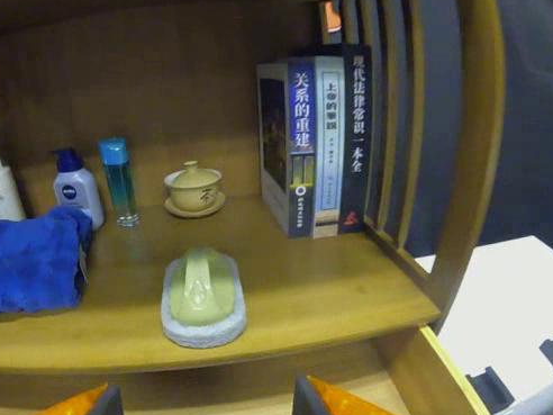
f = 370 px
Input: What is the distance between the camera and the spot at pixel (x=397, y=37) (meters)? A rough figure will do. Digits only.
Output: 0.35
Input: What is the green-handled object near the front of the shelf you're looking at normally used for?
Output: Scrubbing things clean
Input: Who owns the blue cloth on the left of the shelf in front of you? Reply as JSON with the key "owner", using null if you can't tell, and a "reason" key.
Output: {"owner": null, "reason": "The photo can't show who owns the cloth."}
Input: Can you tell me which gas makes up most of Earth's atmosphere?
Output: Nitrogen
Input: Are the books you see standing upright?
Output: Yes, they are.
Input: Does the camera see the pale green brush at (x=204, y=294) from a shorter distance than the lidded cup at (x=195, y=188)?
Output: yes
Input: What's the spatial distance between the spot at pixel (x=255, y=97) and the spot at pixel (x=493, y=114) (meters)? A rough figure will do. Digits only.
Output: 0.38
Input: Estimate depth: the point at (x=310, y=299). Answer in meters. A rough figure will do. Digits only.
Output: 0.35
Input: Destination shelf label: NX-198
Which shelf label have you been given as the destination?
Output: NX-198
